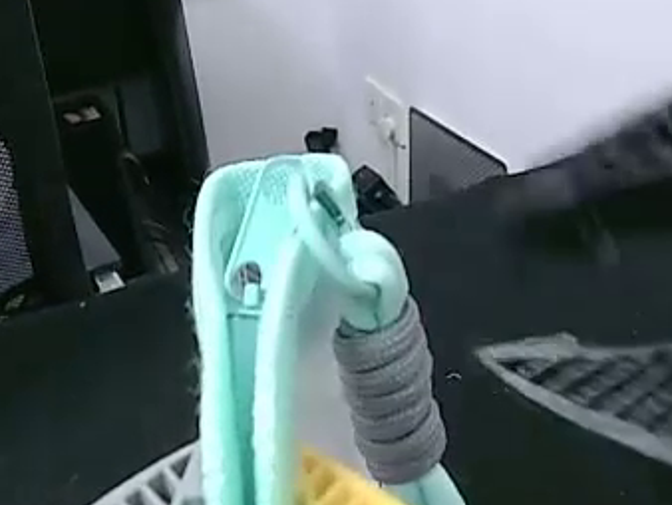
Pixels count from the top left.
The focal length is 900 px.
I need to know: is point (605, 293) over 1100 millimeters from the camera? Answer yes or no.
no
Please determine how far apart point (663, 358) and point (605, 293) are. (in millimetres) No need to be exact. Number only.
334
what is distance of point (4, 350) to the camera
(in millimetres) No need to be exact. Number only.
435
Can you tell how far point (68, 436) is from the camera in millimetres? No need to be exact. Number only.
386
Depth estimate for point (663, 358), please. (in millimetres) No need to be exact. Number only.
117
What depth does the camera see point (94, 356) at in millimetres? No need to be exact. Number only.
427
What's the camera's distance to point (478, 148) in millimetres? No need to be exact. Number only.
1271
